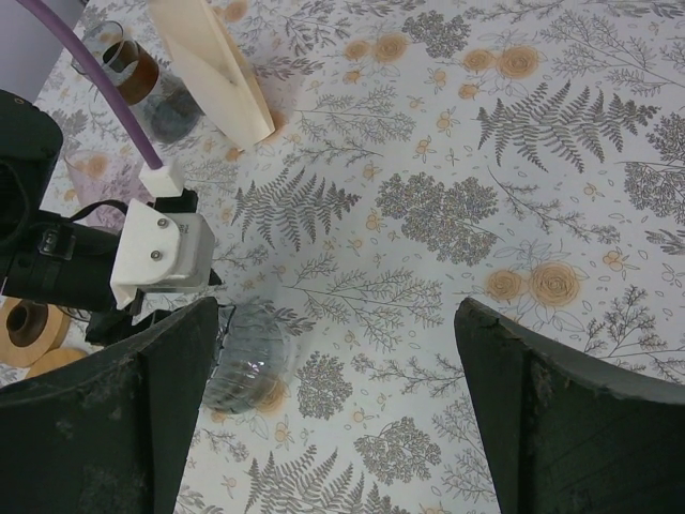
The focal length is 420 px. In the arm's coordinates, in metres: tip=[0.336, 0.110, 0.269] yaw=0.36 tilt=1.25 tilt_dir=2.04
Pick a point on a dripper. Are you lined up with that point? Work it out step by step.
Dripper: at (247, 369)
Where the gripper would land, going straight down: (425, 369)
Offset right in the picture: about -0.180 m
Offset up in the picture: about 0.006 m
Picture right, in the arm's axes = (cos(yaw), sin(yaw)) = (cos(0.36), sin(0.36)) = (0.936, 0.352)
Picture up, in the arm's axes = (-sin(yaw), cos(yaw)) = (-0.352, 0.936)
Move = offset right * picture right + offset up * picture up = -0.180 * (0.936, 0.352) + 0.006 * (-0.352, 0.936) = (-0.171, -0.058) m
New position = tip + move = (0.336, 0.110) + (-0.171, -0.058) = (0.165, 0.052) m
Length of the move = sqrt((-0.171)^2 + (-0.058)^2) = 0.181 m
Lined up (within 0.02 m)? 0.181 >= 0.02, so no
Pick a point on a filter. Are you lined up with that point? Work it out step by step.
Filter: at (209, 64)
Where the gripper would land, going straight down: (425, 369)
Offset right in the picture: about -0.193 m
Offset up in the picture: about 0.316 m
Picture right, in the arm's axes = (cos(yaw), sin(yaw)) = (cos(0.36), sin(0.36)) = (0.936, 0.352)
Picture up, in the arm's axes = (-sin(yaw), cos(yaw)) = (-0.352, 0.936)
Move = offset right * picture right + offset up * picture up = -0.193 * (0.936, 0.352) + 0.316 * (-0.352, 0.936) = (-0.292, 0.228) m
New position = tip + move = (0.336, 0.110) + (-0.292, 0.228) = (0.044, 0.338) m
Length of the move = sqrt((-0.292)^2 + 0.228^2) = 0.370 m
Lined up (within 0.02 m)? 0.370 >= 0.02, so no
